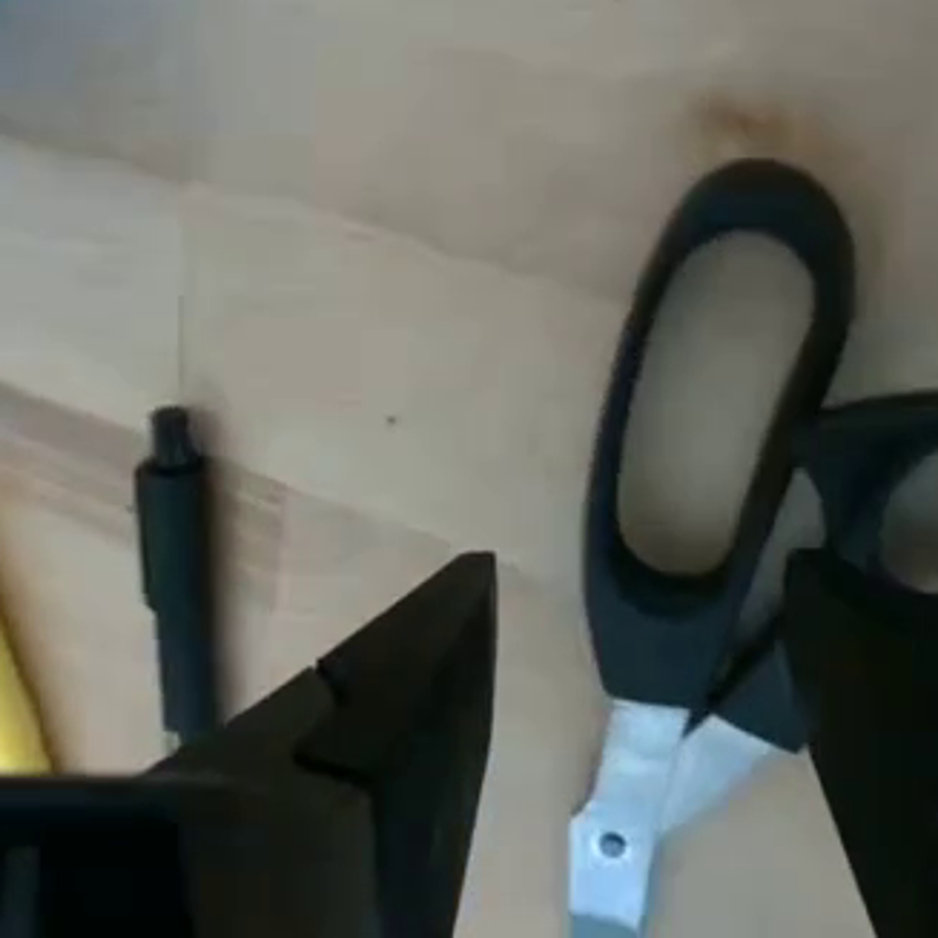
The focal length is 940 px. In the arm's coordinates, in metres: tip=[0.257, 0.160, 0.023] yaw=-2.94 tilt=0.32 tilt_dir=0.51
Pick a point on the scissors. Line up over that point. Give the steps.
Scissors: pixel (856, 474)
Going straight down, the gripper lands at: (684, 472)
Gap right in the image ≈ 0.023 m
Gap up in the image ≈ 0.008 m
Image right, in the arm's axes = (cos(yaw), sin(yaw)) = (cos(-2.94), sin(-2.94)) = (-0.980, -0.200)
Image up, in the arm's axes = (-sin(yaw), cos(yaw)) = (0.200, -0.980)
Move = gap right × image right + gap up × image up = 0.023 × (-0.980, -0.200) + 0.008 × (0.200, -0.980) = (-0.021, -0.012) m
New position = tip + move = (0.257, 0.160) + (-0.021, -0.012) = (0.236, 0.148) m
Length of the move = √((-0.021)² + (-0.012)²) = 0.024 m
Already lined up (within 0.02 m)? 0.024 ≥ 0.02, so no
